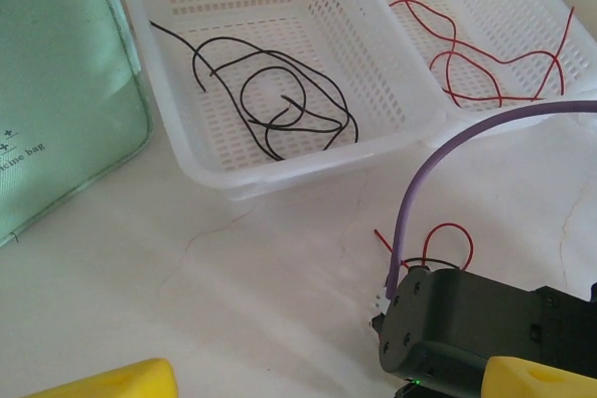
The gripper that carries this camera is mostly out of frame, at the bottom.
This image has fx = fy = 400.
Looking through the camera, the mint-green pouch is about 0.326m away.
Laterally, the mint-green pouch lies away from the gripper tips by 0.209m to the left.
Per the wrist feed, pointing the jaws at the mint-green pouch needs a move up.
